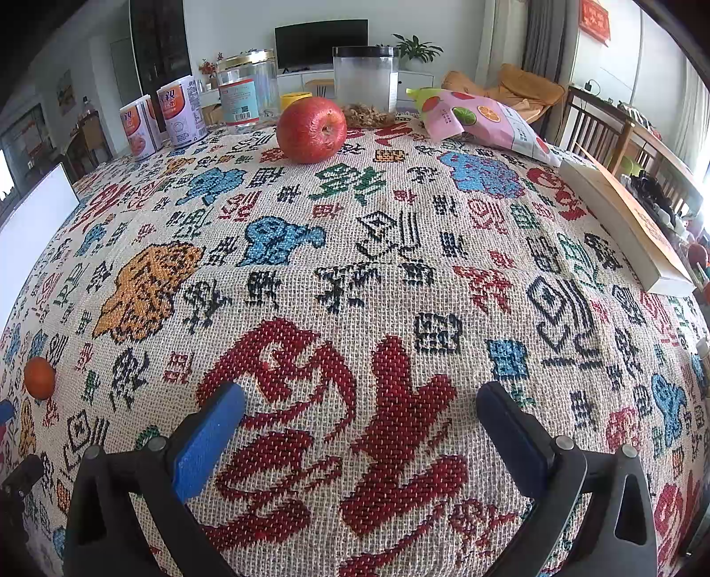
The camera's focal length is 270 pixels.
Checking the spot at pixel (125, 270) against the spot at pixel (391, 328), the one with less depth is the spot at pixel (391, 328).
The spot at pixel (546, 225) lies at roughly 17.7 cm from the camera.
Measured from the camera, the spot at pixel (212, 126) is 39.6 cm away.
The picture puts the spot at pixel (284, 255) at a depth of 16.3 cm.
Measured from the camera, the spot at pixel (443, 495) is 8.0 cm away.
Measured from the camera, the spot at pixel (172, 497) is 3.9 cm away.
